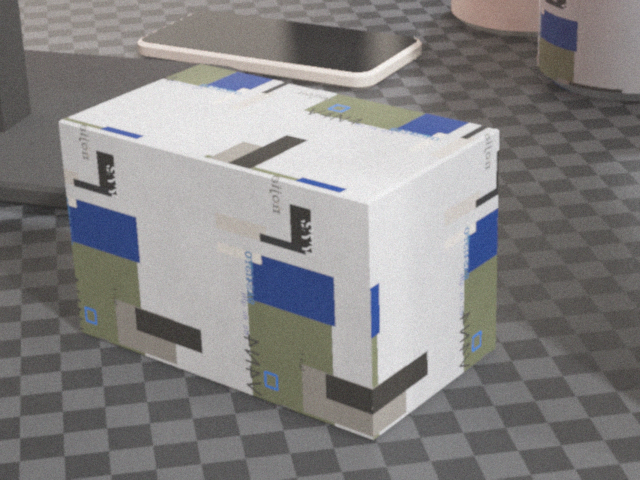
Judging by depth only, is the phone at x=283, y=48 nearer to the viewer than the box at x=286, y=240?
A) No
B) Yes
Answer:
A
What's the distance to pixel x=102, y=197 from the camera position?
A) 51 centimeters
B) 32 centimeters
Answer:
A
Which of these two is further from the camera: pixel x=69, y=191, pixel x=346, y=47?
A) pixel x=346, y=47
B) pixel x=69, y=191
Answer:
A
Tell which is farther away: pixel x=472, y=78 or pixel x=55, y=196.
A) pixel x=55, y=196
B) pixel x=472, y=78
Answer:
B
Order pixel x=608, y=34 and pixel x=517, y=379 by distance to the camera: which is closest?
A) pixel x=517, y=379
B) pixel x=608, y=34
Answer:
A
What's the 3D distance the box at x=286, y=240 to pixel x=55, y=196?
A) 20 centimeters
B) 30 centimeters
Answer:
A
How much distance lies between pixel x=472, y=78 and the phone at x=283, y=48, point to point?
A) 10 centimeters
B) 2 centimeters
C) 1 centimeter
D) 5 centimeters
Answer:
A
